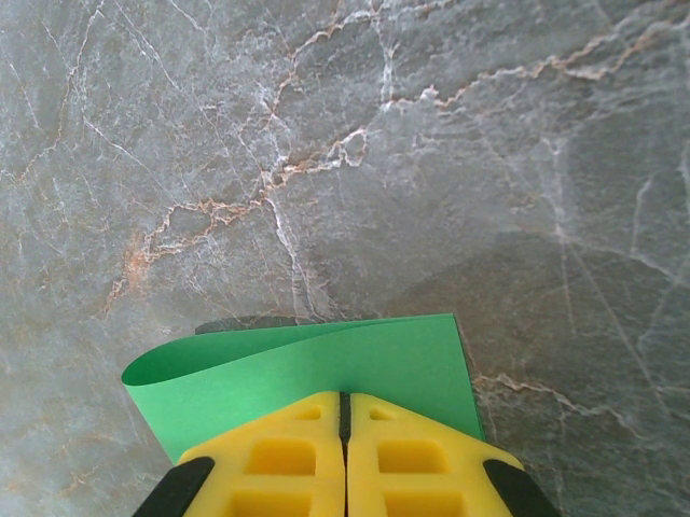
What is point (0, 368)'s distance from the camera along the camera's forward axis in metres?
0.226

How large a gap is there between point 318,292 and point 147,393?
7.2 cm

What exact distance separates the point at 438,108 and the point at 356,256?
31 millimetres

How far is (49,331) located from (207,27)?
0.506ft

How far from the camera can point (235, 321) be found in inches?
4.23

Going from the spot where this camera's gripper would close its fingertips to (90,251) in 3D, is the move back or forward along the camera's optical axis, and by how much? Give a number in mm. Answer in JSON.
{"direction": "forward", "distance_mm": 46}

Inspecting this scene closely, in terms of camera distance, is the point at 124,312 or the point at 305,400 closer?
the point at 305,400

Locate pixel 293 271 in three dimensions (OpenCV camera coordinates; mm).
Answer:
(-12, 4, 92)

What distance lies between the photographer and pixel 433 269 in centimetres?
7.4

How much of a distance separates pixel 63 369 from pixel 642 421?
205 millimetres

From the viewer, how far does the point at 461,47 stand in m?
0.062

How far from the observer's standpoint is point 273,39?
0.261 ft

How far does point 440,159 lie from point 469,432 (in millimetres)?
51

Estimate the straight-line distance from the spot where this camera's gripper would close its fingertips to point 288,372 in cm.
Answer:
1.7

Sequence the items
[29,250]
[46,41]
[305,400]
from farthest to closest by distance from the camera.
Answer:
[29,250]
[46,41]
[305,400]

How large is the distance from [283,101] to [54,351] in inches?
6.50

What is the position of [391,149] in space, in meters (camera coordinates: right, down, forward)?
(0.007, -0.018, 0.073)

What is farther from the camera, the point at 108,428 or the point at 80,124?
the point at 108,428

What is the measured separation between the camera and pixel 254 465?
0.068 meters

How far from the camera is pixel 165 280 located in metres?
0.120

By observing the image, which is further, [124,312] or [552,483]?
[124,312]

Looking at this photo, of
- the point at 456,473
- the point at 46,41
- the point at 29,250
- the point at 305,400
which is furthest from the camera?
the point at 29,250

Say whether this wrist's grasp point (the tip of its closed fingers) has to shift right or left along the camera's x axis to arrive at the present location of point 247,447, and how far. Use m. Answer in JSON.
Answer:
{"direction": "left", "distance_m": 0.017}

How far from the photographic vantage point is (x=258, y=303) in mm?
101

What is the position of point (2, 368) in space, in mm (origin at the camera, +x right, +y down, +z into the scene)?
(-186, 61, 224)

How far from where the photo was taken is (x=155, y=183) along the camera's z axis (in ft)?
0.362

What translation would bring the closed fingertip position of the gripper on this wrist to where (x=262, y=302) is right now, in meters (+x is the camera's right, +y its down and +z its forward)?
(-0.021, -0.024, 0.007)
